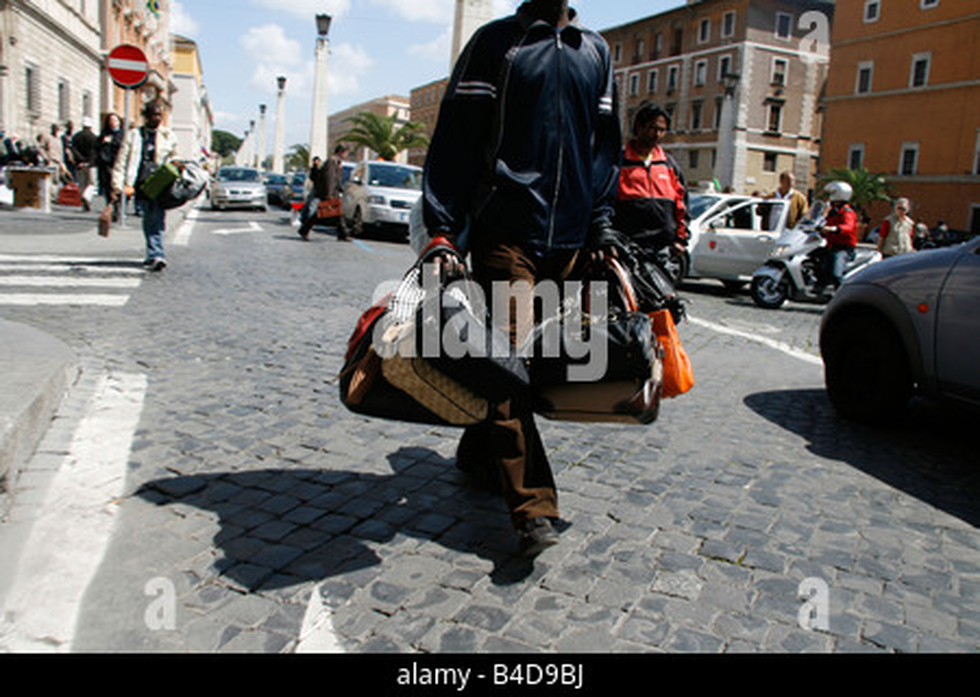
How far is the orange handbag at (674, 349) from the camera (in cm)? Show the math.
Endpoints: (666, 308), (679, 396)
Physical size: about 31.8 cm
Size in the image = sqrt((679 - 666)^2 + (396 - 308)^2) = 89 px
Focal length: about 800 px
Distance = focal length * physical size / size in the image = 800 * 31.8 / 89 = 285.8 cm
